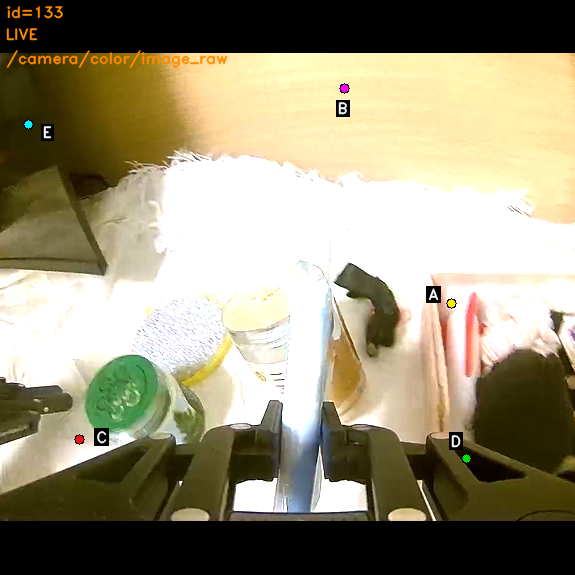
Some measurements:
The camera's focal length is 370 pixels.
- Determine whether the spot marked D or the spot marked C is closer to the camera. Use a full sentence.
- For the spot marked D versus the spot marked C, closer to the camera is the spot marked D.
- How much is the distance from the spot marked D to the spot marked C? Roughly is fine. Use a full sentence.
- Measured in 3D, the distance from the spot marked D to the spot marked C is 13 in.
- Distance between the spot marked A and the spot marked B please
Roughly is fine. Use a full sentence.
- distance from the spot marked A to the spot marked B is roughly 8 in
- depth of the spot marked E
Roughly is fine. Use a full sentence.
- The spot marked E is at a depth of 10 in.
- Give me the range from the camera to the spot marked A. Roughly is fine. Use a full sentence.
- From where the picture was taken, the spot marked A is about 11 in away.
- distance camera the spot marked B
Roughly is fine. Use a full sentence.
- Seen from the camera, the spot marked B lies at a depth of 11 in.
